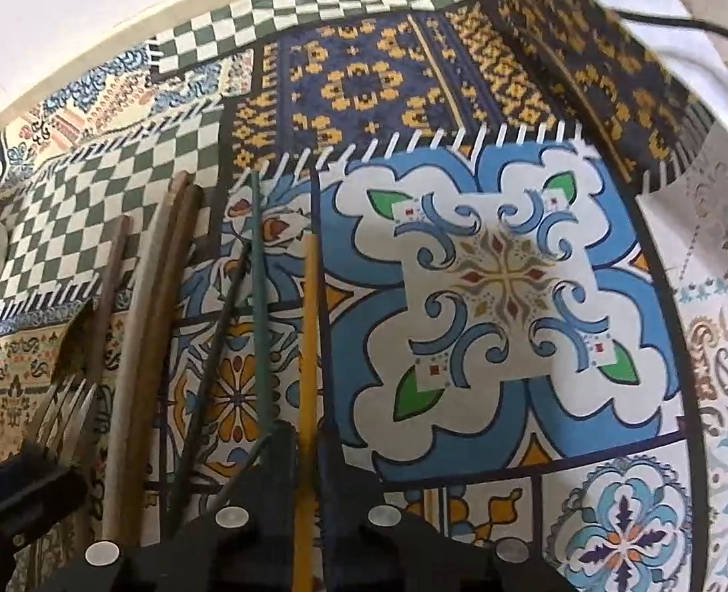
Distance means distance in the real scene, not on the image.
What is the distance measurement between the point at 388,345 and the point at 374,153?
8.6 centimetres

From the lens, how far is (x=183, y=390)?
5.73 inches

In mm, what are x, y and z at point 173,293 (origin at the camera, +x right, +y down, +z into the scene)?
(-80, -2, 160)

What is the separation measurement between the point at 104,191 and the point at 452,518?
0.235 metres

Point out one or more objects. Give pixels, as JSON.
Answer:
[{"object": "yellow chopstick", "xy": [308, 328]}]

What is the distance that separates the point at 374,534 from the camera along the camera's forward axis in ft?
0.232

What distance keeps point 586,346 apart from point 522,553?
85mm

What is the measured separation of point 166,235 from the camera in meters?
0.169

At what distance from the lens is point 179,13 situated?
0.223 meters

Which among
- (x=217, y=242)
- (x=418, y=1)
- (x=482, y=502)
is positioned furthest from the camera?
(x=418, y=1)

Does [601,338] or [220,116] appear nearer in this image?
[601,338]

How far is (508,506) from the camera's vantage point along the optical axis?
0.372 ft

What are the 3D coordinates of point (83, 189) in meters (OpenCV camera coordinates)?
(-0.167, -0.071, 0.203)

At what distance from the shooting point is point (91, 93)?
23.2cm

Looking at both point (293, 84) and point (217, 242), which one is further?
point (293, 84)

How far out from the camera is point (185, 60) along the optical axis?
0.235 m

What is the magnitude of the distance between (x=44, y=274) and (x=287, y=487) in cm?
20.1

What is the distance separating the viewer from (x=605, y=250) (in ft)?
0.465
